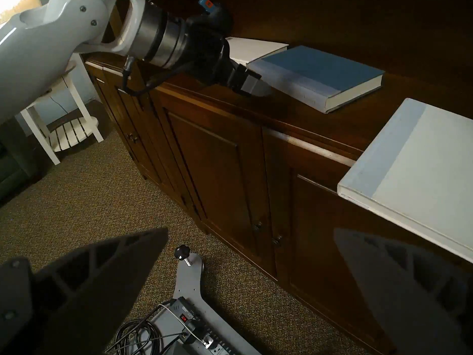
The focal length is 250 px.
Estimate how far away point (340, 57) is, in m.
0.51
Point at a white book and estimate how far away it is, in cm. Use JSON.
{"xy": [244, 49], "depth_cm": 62.8}
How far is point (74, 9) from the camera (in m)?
0.22
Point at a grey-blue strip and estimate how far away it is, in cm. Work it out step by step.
Location: (380, 156)
Endpoints: (374, 138), (399, 152)
Size in pixels = sqrt((399 - 374)**2 + (152 - 138)**2) = 29 px
Actual size ~ 3.6 cm
Distance from the camera = focal length * actual size / size in pixels = 250 * 3.6 / 29 = 31.0 cm
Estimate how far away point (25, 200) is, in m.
1.50
